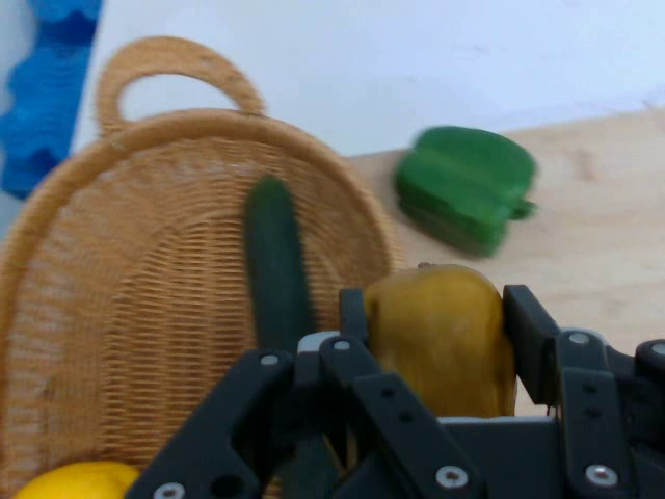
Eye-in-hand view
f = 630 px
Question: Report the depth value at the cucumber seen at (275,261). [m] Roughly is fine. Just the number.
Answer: 0.40

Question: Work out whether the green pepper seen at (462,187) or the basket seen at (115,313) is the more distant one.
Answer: basket

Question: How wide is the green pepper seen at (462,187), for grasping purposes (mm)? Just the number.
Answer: 83

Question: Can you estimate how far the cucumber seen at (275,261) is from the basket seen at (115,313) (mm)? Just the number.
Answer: 134

